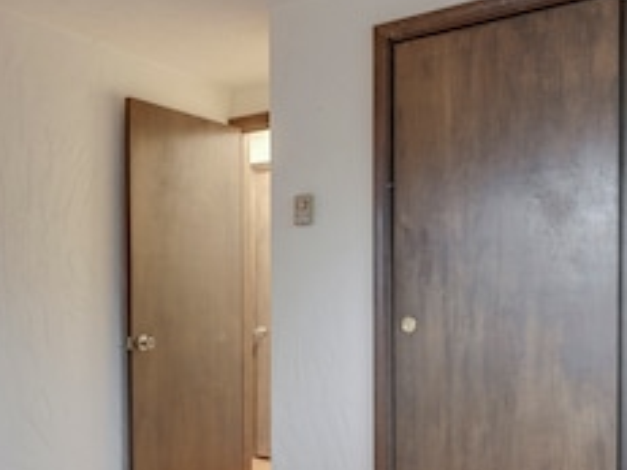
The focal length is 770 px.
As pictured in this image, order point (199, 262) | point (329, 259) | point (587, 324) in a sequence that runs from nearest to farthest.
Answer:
1. point (587, 324)
2. point (329, 259)
3. point (199, 262)

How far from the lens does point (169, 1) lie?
3136 mm

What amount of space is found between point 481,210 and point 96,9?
1746mm

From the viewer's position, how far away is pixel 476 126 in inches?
106

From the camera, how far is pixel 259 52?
3.78 meters

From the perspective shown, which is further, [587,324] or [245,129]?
[245,129]

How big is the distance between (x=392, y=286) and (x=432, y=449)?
0.61m

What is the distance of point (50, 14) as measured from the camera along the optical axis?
329 cm

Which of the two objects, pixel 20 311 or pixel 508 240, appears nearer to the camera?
pixel 508 240

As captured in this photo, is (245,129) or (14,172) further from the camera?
(245,129)

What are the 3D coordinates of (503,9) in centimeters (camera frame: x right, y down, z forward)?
(63, -73, 266)

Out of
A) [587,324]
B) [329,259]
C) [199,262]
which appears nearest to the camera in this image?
[587,324]

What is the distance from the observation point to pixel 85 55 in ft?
11.6

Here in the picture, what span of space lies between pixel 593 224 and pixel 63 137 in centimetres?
222

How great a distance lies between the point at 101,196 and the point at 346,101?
1274mm

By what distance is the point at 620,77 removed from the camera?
8.05 ft

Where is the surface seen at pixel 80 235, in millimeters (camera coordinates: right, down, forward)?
(-1039, 14, 3464)

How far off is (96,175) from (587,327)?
7.34 ft

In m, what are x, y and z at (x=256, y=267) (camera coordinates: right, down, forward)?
(-0.39, 0.24, 5.29)

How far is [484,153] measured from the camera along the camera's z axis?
8.77 feet

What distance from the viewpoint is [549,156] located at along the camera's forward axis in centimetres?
254

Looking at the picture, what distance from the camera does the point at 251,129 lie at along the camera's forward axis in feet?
14.1

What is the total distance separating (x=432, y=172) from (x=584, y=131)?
530mm
